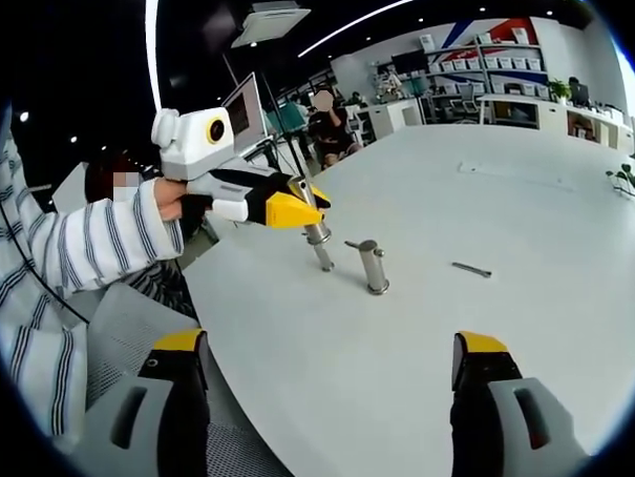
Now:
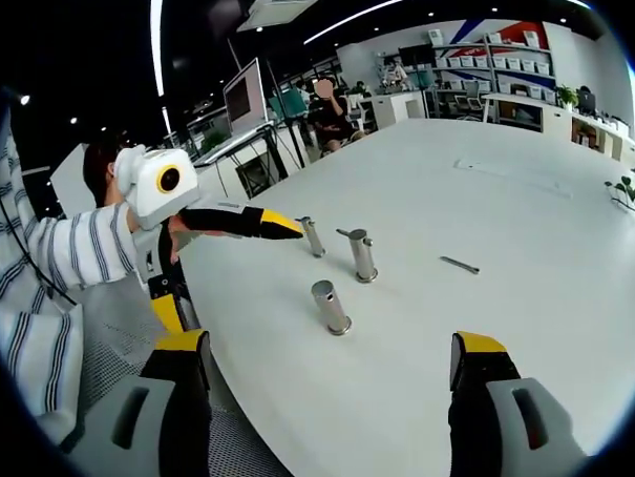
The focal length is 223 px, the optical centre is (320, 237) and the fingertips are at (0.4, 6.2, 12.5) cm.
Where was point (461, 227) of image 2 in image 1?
[468, 231]
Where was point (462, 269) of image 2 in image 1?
[473, 274]
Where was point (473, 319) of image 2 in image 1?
[486, 323]
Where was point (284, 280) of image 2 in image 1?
[294, 291]
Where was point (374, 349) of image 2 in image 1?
[386, 358]
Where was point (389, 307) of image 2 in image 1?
[402, 316]
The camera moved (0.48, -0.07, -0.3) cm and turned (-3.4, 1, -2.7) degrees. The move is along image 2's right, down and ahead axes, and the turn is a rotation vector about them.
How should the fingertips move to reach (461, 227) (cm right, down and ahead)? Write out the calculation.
In image 1: (468, 231)
Lens distortion: too large to triangulate
Depth by eye ≈ 27.3 cm
Right of the camera ≈ 20.2 cm
Down from the camera ≈ -1.4 cm
Offset = (right, down, depth) - fingertips = (20.2, -1.4, 27.3) - (0.4, 6.2, 12.5) = (19.8, -7.6, 14.8) cm
If I closed now, would that point be between the fingertips? no
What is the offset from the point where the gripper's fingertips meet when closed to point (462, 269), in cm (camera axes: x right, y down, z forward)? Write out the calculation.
In image 1: (473, 274)
Lens distortion: too large to triangulate
Depth by eye ≈ 22.0 cm
Right of the camera ≈ 16.6 cm
Down from the camera ≈ 3.8 cm
Offset = (right, down, depth) - fingertips = (16.6, 3.8, 22.0) - (0.4, 6.2, 12.5) = (16.2, -2.4, 9.5) cm
If I closed now, would that point be between the fingertips? no
